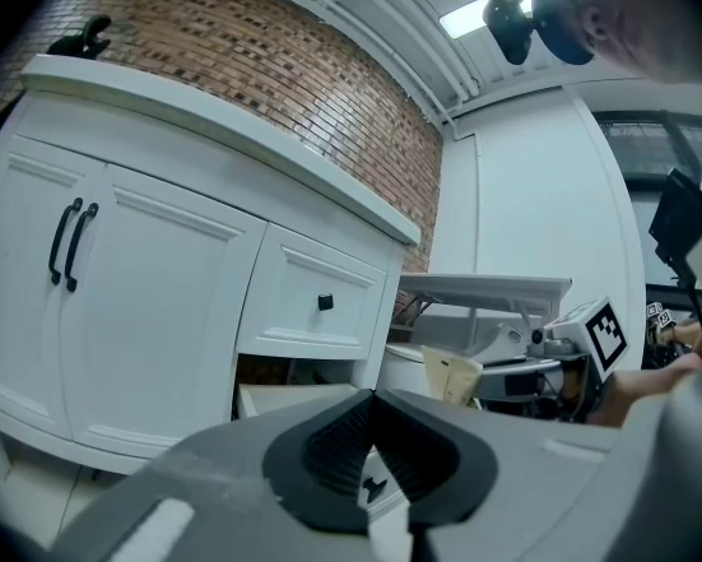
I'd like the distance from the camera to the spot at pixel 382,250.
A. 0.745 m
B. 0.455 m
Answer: B
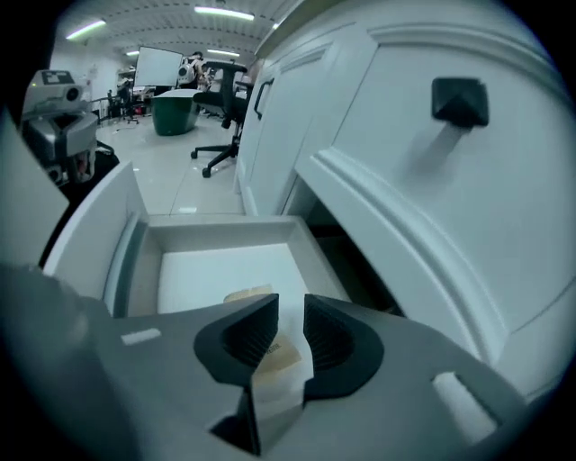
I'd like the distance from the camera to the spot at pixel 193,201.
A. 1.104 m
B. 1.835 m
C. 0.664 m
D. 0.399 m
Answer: C
